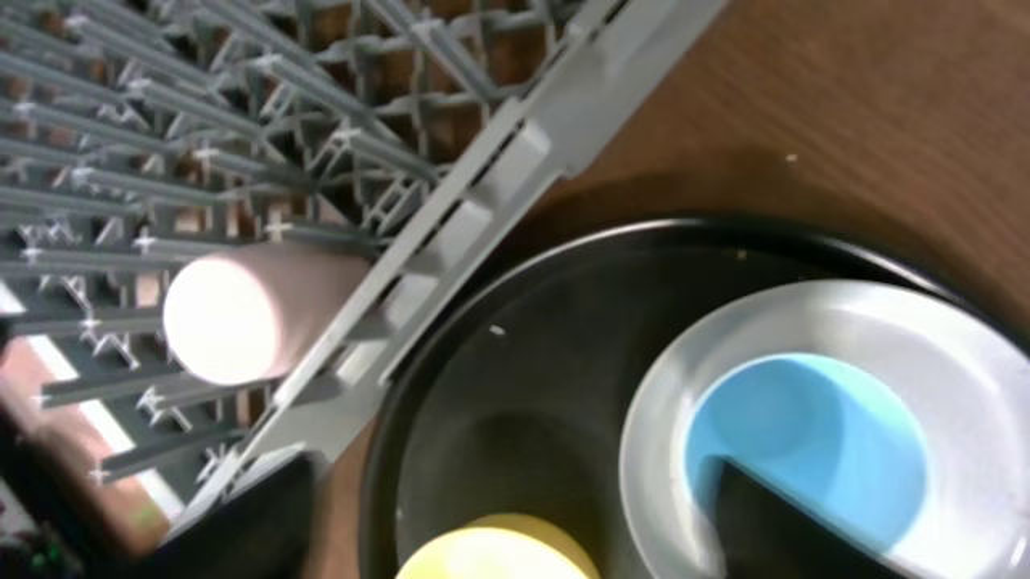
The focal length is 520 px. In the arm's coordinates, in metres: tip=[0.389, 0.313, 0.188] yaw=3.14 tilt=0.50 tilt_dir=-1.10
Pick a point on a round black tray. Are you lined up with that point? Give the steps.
Round black tray: pixel (494, 443)
Going straight down, the gripper lands at: (599, 358)
Error right in the image ≈ -0.059 m
Error up in the image ≈ -0.050 m
Image right, in the arm's axes = (cos(yaw), sin(yaw)) = (cos(3.14), sin(3.14)) = (-1.000, 0.002)
Image up, in the arm's axes = (-sin(yaw), cos(yaw)) = (-0.002, -1.000)
Move = error right × image right + error up × image up = -0.059 × (-1.000, 0.002) + (-0.050) × (-0.002, -1.000) = (0.059, 0.050) m
New position = tip + move = (0.389, 0.313) + (0.059, 0.050) = (0.448, 0.363) m
Distance to move = √(0.059² + 0.050²) = 0.077 m
Lined up (within 0.02 m)? 0.077 ≥ 0.02, so no
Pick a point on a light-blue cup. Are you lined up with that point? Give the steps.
Light-blue cup: pixel (853, 451)
Going straight down, the gripper lands at: (599, 358)
Error right in the image ≈ 0.098 m
Error up in the image ≈ -0.023 m
Image right, in the arm's axes = (cos(yaw), sin(yaw)) = (cos(3.14), sin(3.14)) = (-1.000, 0.002)
Image up, in the arm's axes = (-sin(yaw), cos(yaw)) = (-0.002, -1.000)
Move = error right × image right + error up × image up = 0.098 × (-1.000, 0.002) + (-0.023) × (-0.002, -1.000) = (-0.098, 0.023) m
New position = tip + move = (0.389, 0.313) + (-0.098, 0.023) = (0.291, 0.336) m
Distance to move = √((-0.098)² + 0.023²) = 0.101 m
Lined up (within 0.02 m)? 0.101 ≥ 0.02, so no
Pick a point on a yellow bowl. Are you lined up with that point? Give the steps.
Yellow bowl: pixel (509, 546)
Going straight down, the gripper lands at: (599, 358)
Error right in the image ≈ -0.040 m
Error up in the image ≈ -0.087 m
Image right, in the arm's axes = (cos(yaw), sin(yaw)) = (cos(3.14), sin(3.14)) = (-1.000, 0.002)
Image up, in the arm's axes = (-sin(yaw), cos(yaw)) = (-0.002, -1.000)
Move = error right × image right + error up × image up = -0.040 × (-1.000, 0.002) + (-0.087) × (-0.002, -1.000) = (0.040, 0.087) m
New position = tip + move = (0.389, 0.313) + (0.040, 0.087) = (0.429, 0.400) m
Distance to move = √(0.040² + 0.087²) = 0.096 m
Lined up (within 0.02 m)? 0.096 ≥ 0.02, so no
